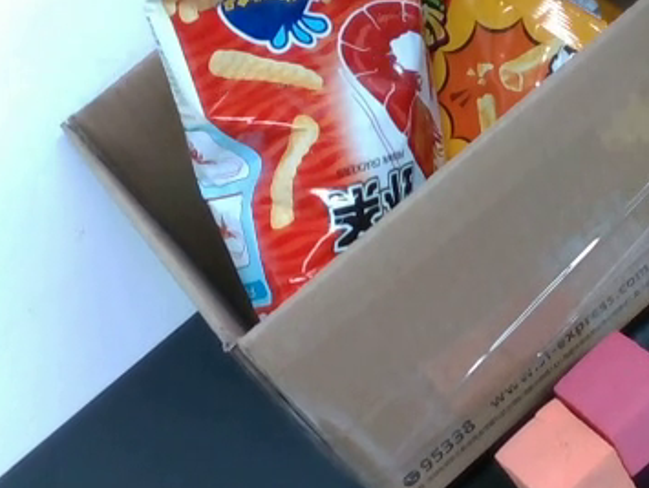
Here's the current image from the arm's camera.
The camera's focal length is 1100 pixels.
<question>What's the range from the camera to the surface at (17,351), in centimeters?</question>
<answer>62.0</answer>
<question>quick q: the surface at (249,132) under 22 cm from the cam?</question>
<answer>No</answer>
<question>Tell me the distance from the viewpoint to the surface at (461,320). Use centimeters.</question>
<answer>44.4</answer>
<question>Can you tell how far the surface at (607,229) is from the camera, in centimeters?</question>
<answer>46.3</answer>
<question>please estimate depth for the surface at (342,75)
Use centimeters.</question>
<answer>44.1</answer>
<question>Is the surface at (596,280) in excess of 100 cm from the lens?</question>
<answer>No</answer>
